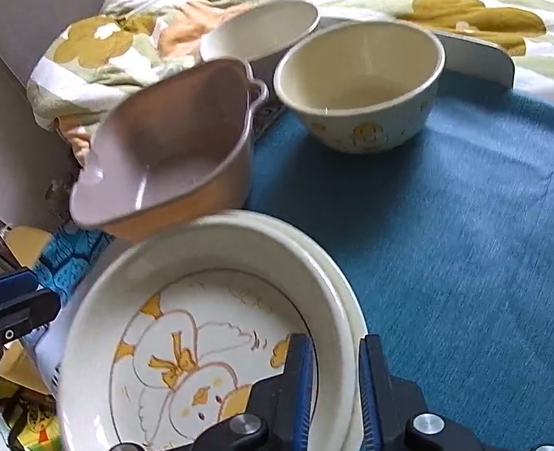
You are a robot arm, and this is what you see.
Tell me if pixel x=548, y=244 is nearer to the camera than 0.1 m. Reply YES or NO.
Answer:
NO.
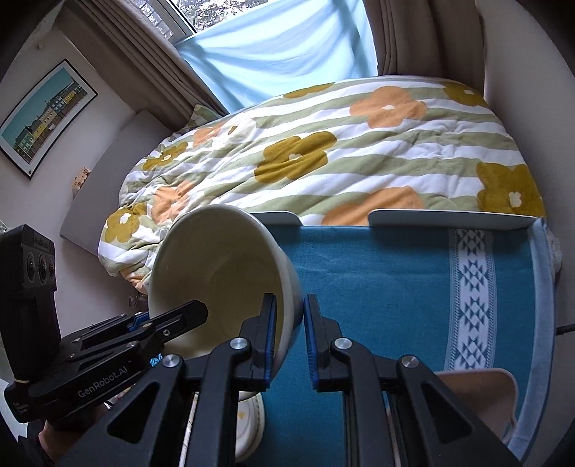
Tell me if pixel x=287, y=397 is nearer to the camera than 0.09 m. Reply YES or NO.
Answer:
NO.
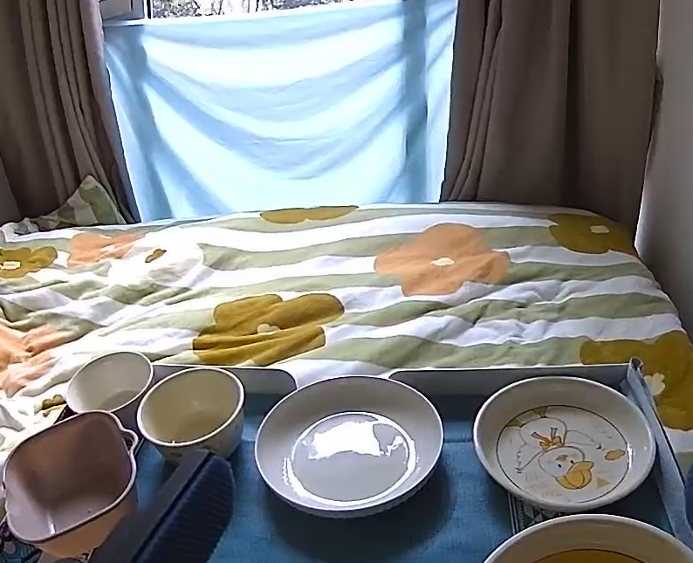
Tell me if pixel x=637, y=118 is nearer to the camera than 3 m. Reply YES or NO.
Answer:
YES.
